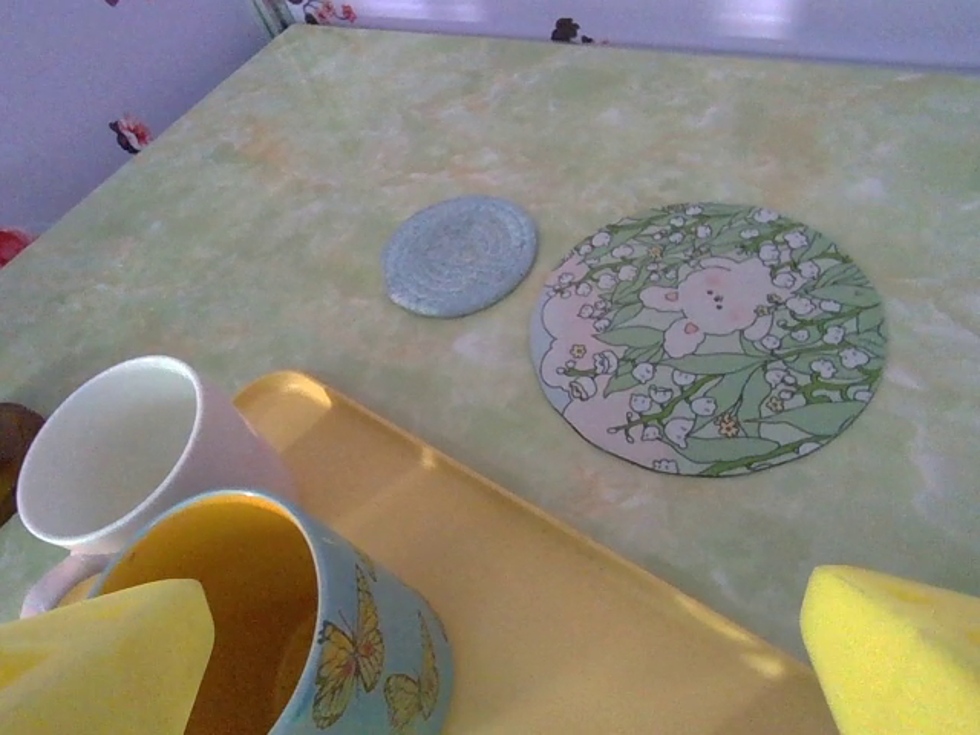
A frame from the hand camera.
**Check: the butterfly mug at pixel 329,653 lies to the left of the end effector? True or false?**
true

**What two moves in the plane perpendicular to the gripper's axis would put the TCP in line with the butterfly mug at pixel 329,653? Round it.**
5 centimeters to the left; 6 centimeters down

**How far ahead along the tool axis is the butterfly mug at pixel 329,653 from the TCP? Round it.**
4 centimeters

